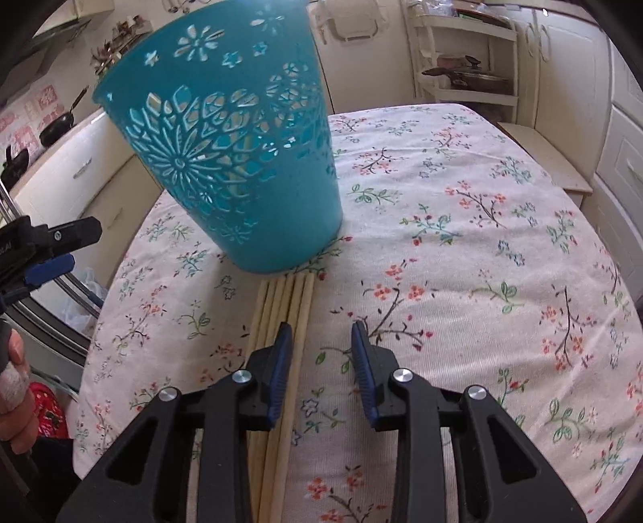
> Estimate depth: the spot at pixel 168,345. I need it in centimeters.
15.1 centimeters
> Calculate the distance from the spot at pixel 243,292 to the spot at pixel 484,326. I need it in centimeters.
15.2 centimeters
> Seen from the camera, which is farther off, the spot at pixel 351,186 or the spot at pixel 114,231?
the spot at pixel 114,231
> Estimate how far from the lens the spot at pixel 375,256 is. I need it in centimeters.
15.6 centimeters
> I want to know how far the spot at pixel 484,326 is from the camera. I need it in centimeters.
10.8 centimeters
> If I'm looking through this camera, how far away is the spot at pixel 243,292 in centimeters?
16.5 centimeters
> The spot at pixel 375,256 is how far from the spot at pixel 351,186 in centimeters?
8.0 centimeters
> what is distance of the spot at pixel 216,153 to the camera
I need it in centimeters.
9.0 centimeters
